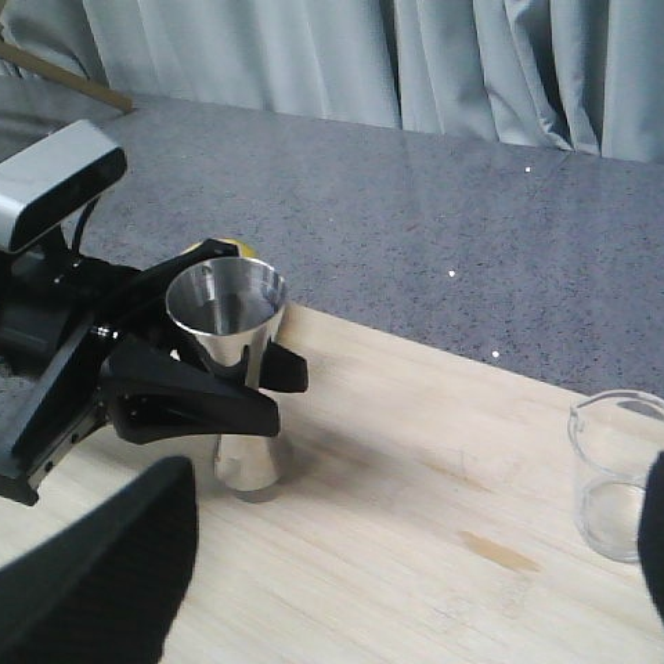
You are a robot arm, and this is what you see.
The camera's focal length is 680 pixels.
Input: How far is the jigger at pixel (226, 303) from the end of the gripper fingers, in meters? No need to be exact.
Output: About 0.19 meters straight-line.
